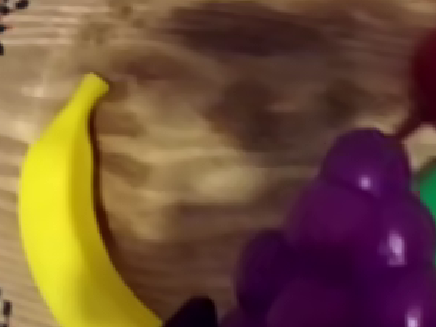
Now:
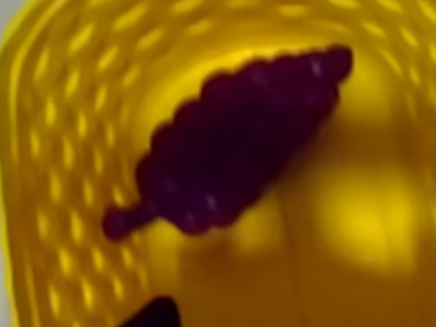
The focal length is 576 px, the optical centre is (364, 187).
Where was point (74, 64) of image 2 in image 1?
out of view
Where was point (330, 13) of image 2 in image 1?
out of view
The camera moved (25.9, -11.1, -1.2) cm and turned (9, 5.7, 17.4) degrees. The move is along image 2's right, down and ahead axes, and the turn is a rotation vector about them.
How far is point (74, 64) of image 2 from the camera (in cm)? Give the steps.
Same point in image 1: out of view, so can't triangulate
Depth ≈ 20.1 cm
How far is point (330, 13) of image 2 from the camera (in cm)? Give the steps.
Same point in image 1: out of view, so can't triangulate
Depth ≈ 25.3 cm
